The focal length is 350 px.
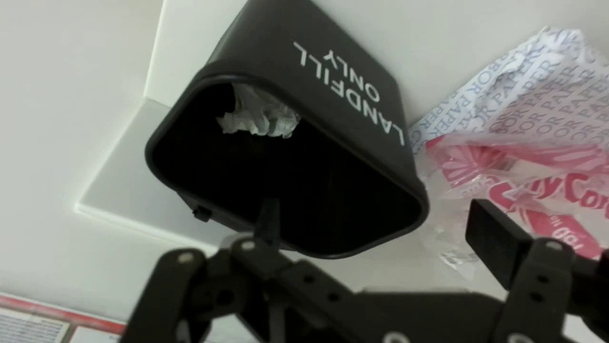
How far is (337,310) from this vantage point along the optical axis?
0.080m

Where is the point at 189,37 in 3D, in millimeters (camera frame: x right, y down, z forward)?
(-115, -132, 341)

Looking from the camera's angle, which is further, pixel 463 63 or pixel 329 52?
pixel 463 63

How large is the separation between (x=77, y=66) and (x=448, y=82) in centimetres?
38.8

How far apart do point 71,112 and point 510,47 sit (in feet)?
1.398

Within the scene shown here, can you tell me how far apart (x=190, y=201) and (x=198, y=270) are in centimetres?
17.3

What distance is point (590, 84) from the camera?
0.296 m

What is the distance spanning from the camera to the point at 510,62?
308mm

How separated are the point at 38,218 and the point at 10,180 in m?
0.041

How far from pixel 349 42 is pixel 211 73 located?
166 mm

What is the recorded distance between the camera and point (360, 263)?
17.74 inches

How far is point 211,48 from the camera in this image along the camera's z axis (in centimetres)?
34.8

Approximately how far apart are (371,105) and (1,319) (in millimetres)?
319

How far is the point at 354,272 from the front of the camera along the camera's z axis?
440 mm

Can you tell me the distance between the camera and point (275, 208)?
145 millimetres

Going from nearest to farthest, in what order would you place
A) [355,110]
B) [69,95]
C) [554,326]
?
[554,326]
[355,110]
[69,95]

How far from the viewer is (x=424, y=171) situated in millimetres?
361

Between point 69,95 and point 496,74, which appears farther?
point 69,95

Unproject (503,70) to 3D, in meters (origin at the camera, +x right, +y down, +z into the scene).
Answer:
(0.173, -0.091, 0.308)

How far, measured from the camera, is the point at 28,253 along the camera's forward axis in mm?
287

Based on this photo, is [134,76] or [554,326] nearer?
[554,326]

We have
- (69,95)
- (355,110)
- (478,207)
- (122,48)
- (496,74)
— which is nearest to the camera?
(478,207)

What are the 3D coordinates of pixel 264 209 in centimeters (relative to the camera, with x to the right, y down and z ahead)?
(-1.8, 1.5, 14.2)
